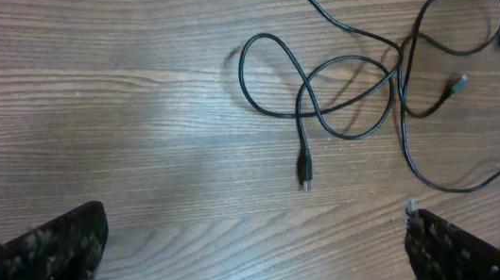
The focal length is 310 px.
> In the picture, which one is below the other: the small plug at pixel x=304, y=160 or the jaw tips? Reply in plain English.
The jaw tips appear below the small plug at pixel x=304, y=160 in the picture.
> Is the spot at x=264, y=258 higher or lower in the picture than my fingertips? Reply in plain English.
The spot at x=264, y=258 is lower in the picture.
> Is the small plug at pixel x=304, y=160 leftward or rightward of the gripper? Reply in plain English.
My answer: right.
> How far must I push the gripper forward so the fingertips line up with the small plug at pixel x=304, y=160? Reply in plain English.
About 22.3cm.
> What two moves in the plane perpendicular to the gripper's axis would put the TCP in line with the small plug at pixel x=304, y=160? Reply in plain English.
Go 5.1cm to the right and 13.3cm down.
